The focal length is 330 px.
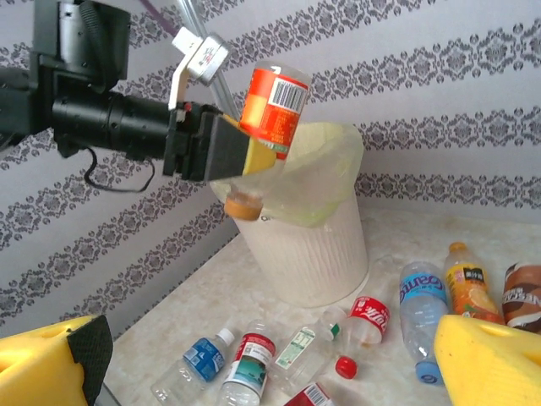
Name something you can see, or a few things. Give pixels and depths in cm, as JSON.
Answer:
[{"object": "loose red cap", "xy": [344, 366], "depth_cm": 48.1}, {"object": "bin", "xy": [313, 246], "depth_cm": 57.4}]

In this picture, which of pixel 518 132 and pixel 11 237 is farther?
pixel 11 237

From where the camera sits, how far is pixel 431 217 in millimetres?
769

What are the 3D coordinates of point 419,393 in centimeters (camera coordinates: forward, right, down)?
(45.5, 20.6, 25.9)

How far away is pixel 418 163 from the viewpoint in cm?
73.8

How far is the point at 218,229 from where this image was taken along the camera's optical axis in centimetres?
105.2

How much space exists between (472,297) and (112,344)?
1.731ft

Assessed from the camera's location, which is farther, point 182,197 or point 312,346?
point 182,197

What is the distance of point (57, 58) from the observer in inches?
10.86

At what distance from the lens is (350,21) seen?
2.186 ft

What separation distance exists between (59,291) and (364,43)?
85.7 centimetres

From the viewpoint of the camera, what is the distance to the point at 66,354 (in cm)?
7.5

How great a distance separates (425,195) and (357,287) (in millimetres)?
284

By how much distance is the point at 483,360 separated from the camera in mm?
74

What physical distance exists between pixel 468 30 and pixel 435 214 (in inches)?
15.31

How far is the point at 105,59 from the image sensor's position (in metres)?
0.280

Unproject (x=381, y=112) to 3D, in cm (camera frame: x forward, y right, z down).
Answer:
(72.8, 24.4, -20.6)
